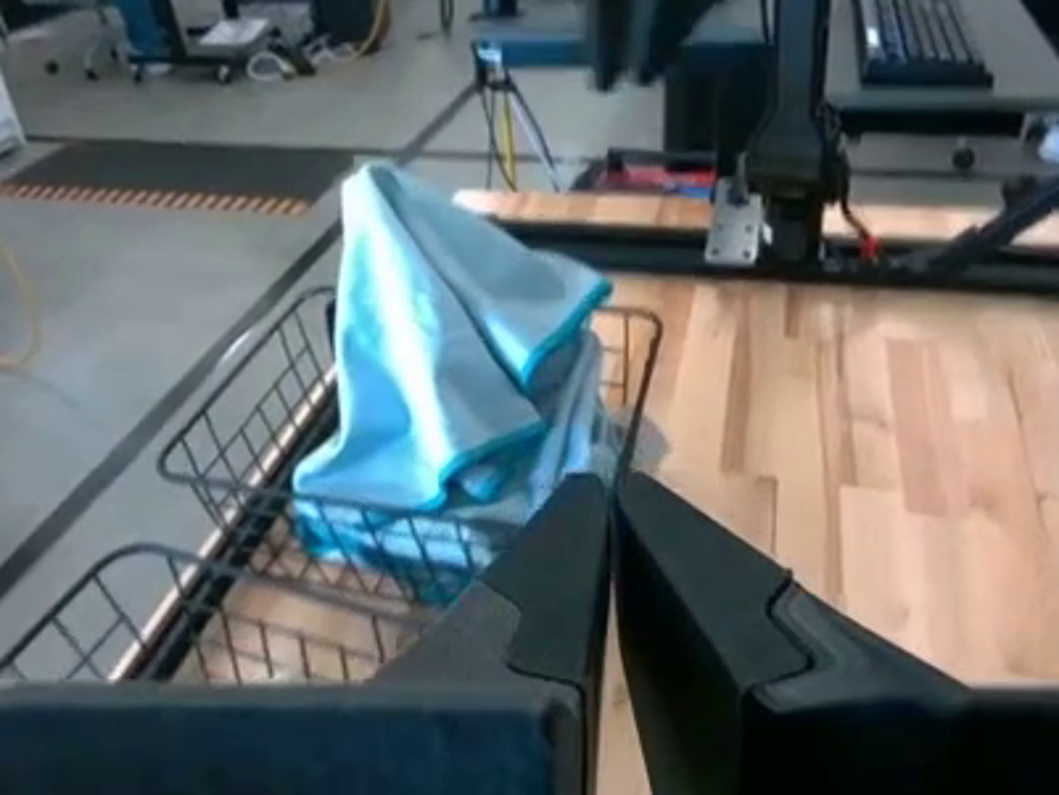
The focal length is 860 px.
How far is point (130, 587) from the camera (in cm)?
171.2
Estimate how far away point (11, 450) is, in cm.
213.3
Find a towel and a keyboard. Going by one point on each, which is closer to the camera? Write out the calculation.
Towel: at (466, 342), depth ≈ 49.3 cm
Keyboard: at (920, 51), depth ≈ 110.9 cm
Compare the depths: 49.3 < 110.9
Answer: towel
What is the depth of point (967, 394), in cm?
69.7
